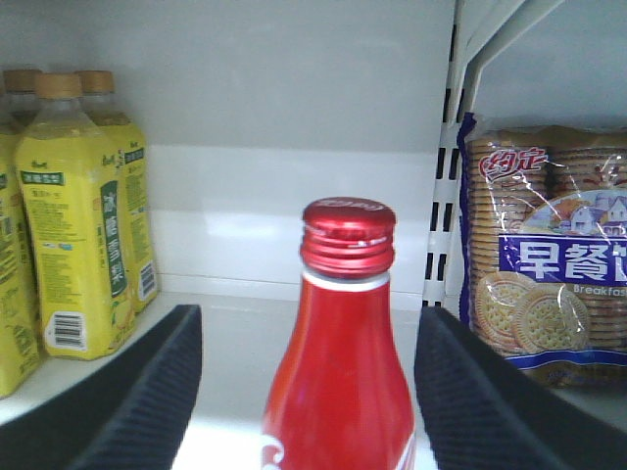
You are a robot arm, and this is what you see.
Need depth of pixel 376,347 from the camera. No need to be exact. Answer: Approx. 139 millimeters.
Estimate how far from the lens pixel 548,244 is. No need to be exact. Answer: Approx. 336 millimeters.
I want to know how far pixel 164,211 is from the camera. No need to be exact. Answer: Approx. 464 millimeters.
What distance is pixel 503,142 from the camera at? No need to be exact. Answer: Approx. 344 millimeters.
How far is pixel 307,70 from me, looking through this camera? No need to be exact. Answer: Approx. 405 millimeters.
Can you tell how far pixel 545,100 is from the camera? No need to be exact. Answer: Approx. 376 millimeters.
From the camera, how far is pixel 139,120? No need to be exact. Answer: Approx. 436 millimeters.
